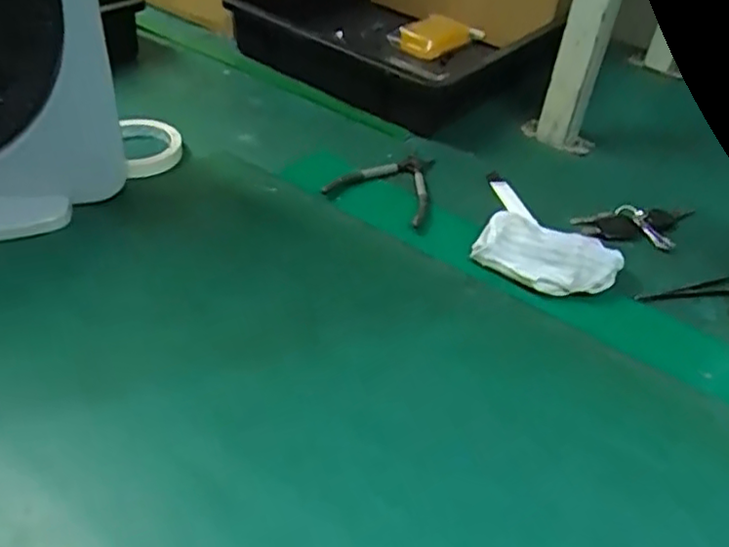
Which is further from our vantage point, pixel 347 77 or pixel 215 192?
pixel 347 77

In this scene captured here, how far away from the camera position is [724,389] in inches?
20.62

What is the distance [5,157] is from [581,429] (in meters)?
0.518

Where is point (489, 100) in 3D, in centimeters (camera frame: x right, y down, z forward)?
(16.2, -22.5, 85.0)

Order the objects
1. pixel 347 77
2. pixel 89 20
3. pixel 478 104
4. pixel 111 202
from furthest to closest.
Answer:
pixel 347 77 > pixel 478 104 > pixel 111 202 > pixel 89 20

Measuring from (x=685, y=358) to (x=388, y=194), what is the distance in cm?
31.8

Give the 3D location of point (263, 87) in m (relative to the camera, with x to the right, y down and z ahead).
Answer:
(-0.121, -0.225, 0.792)

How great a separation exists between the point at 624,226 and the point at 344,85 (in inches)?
18.56

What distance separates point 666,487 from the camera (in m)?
0.436

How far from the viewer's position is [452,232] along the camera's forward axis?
64.5 centimetres

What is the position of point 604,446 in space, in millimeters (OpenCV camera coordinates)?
(168, 121, 459)

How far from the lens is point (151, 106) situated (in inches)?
30.20

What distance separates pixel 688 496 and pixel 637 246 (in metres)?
0.297

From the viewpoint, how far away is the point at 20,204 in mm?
593

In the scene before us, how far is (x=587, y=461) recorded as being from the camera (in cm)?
44.9

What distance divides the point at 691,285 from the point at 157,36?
2.437 ft

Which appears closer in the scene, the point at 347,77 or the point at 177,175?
the point at 177,175

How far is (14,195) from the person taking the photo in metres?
0.583

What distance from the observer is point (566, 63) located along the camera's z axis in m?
0.752

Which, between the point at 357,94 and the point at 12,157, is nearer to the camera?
the point at 12,157

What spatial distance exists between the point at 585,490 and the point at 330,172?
0.404m

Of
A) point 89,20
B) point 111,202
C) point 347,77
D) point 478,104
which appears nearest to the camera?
point 89,20

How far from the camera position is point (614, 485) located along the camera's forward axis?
43.7 centimetres
